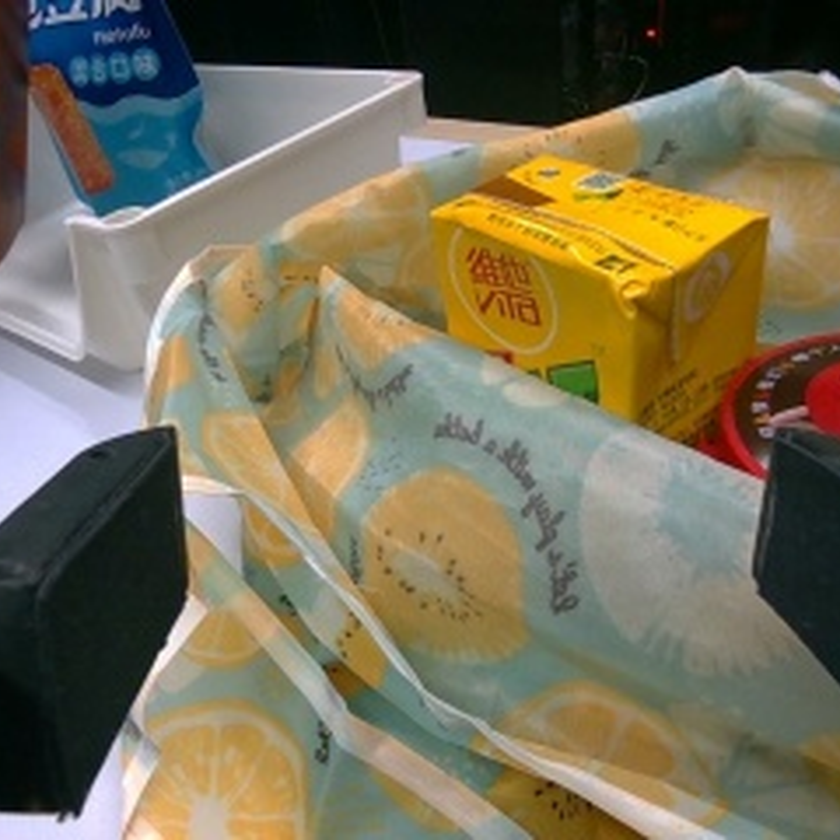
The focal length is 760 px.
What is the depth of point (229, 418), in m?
0.201
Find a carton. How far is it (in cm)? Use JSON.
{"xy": [593, 292], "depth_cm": 14.8}
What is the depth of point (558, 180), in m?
0.177
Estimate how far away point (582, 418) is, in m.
0.152
